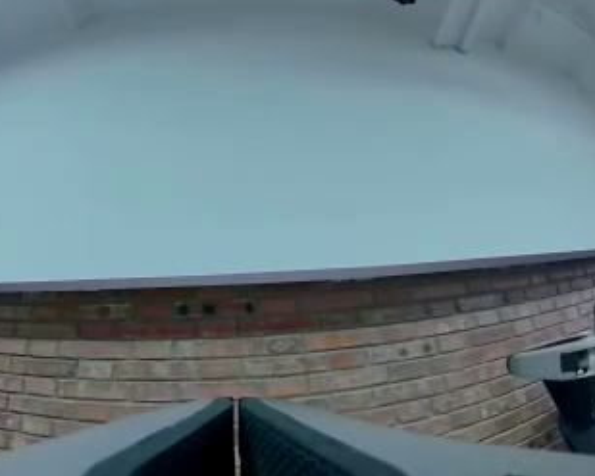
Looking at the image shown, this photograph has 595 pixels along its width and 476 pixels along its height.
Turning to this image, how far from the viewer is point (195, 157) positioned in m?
0.858

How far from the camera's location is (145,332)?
72.5 cm

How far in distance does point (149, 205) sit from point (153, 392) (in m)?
0.533

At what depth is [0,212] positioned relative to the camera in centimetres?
64.5

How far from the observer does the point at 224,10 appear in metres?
1.330

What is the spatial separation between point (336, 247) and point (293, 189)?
0.700 ft

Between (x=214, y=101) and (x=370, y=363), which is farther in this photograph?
(x=214, y=101)

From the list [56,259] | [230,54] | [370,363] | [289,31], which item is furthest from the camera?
[289,31]

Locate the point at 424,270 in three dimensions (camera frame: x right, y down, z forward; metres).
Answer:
(0.387, 0.095, 0.872)

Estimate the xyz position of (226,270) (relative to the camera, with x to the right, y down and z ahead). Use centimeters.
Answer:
(-17.9, 8.3, 71.4)

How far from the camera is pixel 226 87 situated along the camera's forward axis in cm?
103.5

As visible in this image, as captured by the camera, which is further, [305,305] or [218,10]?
[218,10]

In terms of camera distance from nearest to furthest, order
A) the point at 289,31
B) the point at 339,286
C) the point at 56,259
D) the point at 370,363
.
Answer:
the point at 56,259, the point at 370,363, the point at 339,286, the point at 289,31

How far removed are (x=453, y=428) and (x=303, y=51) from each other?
1558 mm

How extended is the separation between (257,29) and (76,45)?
0.942 meters

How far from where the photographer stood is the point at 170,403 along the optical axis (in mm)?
653

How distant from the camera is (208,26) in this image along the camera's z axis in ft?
4.074

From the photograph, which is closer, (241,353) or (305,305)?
(241,353)

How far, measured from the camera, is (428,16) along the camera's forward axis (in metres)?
1.612

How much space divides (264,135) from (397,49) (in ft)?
3.340

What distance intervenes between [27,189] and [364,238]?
1.090m

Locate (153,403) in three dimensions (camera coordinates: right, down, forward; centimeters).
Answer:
(-37.5, 45.1, 64.1)

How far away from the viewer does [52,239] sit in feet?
2.135
